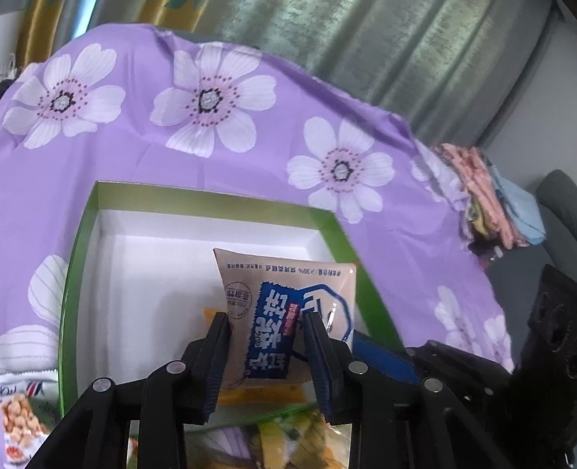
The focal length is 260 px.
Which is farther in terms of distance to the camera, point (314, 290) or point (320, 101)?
point (320, 101)

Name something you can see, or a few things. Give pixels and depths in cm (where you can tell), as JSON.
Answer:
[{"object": "green-rimmed white box", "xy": [206, 201], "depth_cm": 24.2}, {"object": "peanut packet", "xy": [21, 410]}, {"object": "purple flowered cloth", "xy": [147, 143], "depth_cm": 37.4}]

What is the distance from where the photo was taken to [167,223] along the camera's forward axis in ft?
0.795

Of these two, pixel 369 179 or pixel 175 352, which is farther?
pixel 369 179

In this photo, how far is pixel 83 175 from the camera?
24.1 centimetres

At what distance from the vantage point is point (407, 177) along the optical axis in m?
0.548

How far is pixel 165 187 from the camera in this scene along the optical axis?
212 millimetres

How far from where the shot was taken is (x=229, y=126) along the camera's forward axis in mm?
433

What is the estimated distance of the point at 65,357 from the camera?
9.0 centimetres

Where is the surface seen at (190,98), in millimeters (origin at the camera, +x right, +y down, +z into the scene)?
(-161, -236, 373)

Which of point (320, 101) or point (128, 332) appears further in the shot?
point (320, 101)

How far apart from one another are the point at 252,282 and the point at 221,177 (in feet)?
1.025

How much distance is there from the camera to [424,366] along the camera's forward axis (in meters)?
0.119

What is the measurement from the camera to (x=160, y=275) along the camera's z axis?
0.226 m

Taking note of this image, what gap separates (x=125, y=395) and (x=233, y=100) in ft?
1.510

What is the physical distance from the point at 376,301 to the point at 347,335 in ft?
0.440

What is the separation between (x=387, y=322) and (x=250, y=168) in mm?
355

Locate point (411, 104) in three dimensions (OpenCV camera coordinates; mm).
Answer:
(541, -571, 923)
